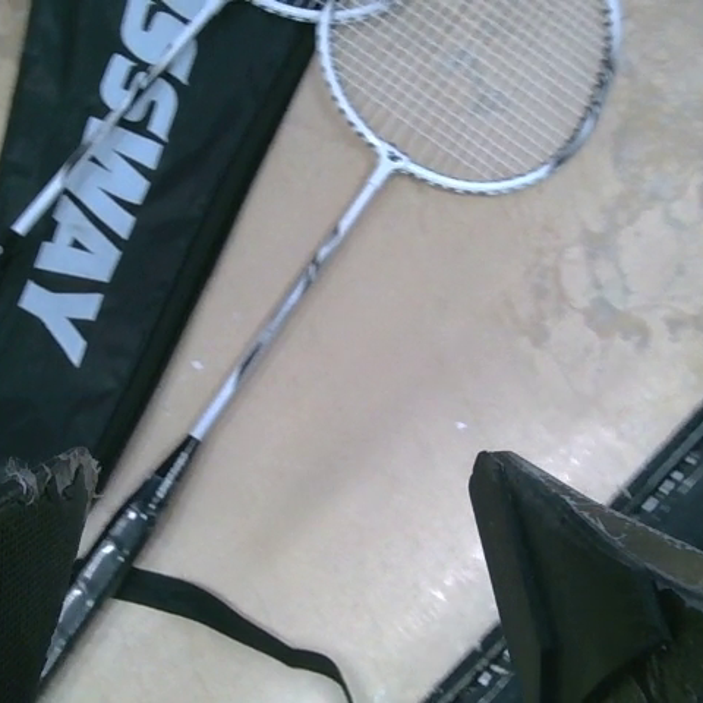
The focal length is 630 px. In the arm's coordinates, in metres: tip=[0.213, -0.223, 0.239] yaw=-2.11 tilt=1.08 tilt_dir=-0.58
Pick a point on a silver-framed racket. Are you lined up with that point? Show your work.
Silver-framed racket: at (469, 81)
Where the gripper would land if lowered vertically: (285, 496)
Error right in the image ≈ 0.123 m
Error up in the image ≈ 0.282 m
Image right, in the arm's axes = (cos(yaw), sin(yaw)) = (cos(-2.11), sin(-2.11)) = (-0.513, -0.858)
Image up, in the arm's axes = (-sin(yaw), cos(yaw)) = (0.858, -0.513)
Move = error right × image right + error up × image up = 0.123 × (-0.513, -0.858) + 0.282 × (0.858, -0.513) = (0.179, -0.250) m
New position = tip + move = (0.213, -0.223) + (0.179, -0.250) = (0.392, -0.473) m
Length of the move = √(0.179² + (-0.250)²) = 0.307 m
Lined up (within 0.02 m)? 0.307 ≥ 0.02, so no
